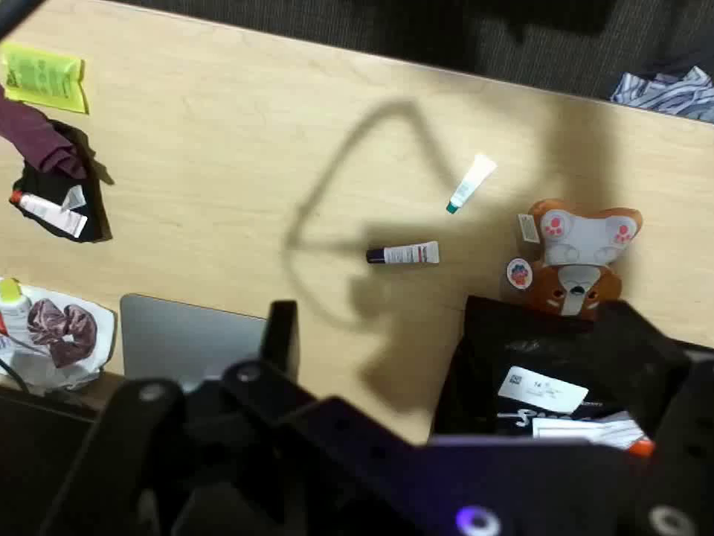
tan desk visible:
1.
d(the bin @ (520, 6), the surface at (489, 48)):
Not in this picture.
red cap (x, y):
(18, 198)
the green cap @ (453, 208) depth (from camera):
60.5 cm.
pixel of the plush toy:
(556, 281)
